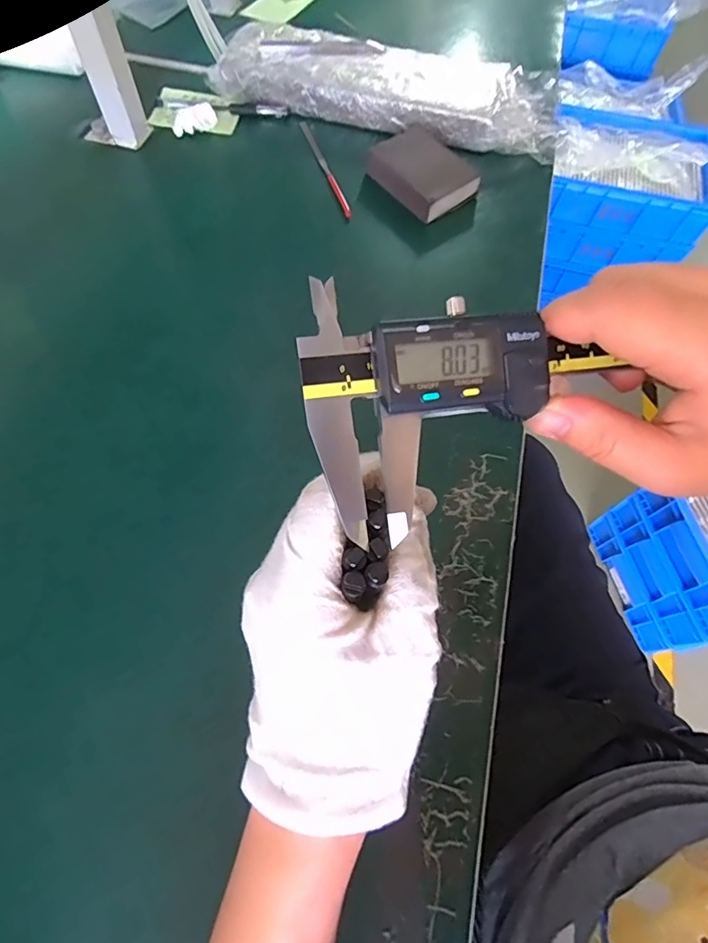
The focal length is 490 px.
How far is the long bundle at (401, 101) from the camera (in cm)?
53.9
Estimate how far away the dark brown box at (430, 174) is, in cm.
49.3
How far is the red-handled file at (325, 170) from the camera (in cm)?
51.1
